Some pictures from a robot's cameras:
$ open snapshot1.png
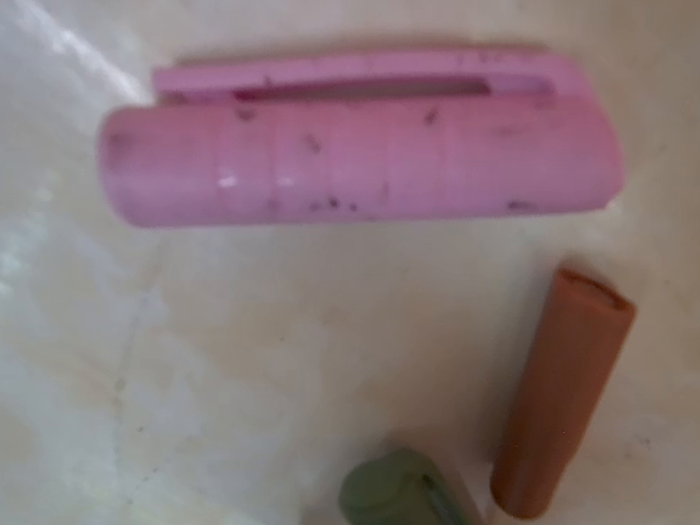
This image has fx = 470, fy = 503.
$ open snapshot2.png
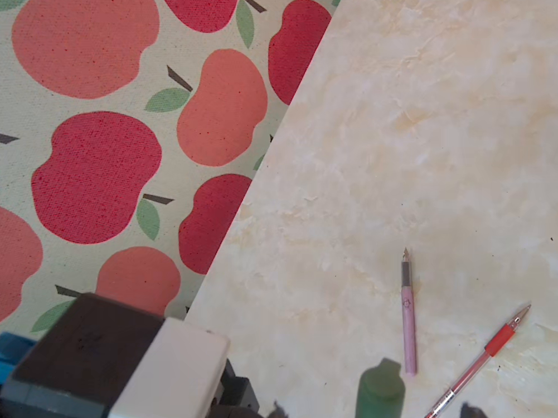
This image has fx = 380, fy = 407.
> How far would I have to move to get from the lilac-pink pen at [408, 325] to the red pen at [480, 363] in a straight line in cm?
8.0 centimetres
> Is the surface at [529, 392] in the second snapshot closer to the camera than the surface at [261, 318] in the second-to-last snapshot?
no
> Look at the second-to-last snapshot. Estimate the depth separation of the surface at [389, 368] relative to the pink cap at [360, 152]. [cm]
2.4 centimetres
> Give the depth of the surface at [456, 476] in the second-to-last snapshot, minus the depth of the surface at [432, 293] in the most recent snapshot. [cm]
-27.2 centimetres
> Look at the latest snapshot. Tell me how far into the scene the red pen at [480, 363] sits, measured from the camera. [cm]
29.9 centimetres
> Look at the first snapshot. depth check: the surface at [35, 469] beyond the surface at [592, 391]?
yes
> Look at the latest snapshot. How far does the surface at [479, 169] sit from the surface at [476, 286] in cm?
11.9 centimetres
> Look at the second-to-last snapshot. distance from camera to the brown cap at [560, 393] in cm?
6.7 centimetres
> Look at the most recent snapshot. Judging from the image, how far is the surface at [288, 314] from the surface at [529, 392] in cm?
30.5 centimetres
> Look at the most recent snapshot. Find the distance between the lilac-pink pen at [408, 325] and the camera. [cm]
36.2 centimetres
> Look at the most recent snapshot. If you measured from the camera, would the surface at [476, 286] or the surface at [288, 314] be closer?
the surface at [476, 286]
